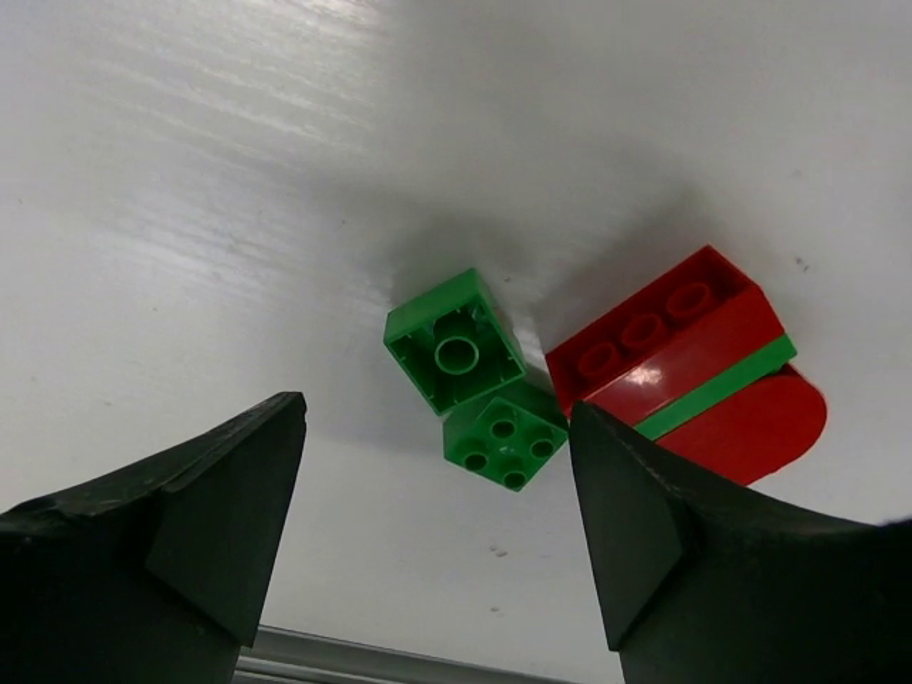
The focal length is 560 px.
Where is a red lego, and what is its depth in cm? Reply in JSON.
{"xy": [704, 317], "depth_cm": 15.3}
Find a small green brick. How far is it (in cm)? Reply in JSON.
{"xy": [448, 338], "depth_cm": 16.2}
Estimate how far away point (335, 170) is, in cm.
16.0
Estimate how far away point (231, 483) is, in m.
0.10
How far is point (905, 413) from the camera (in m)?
0.21
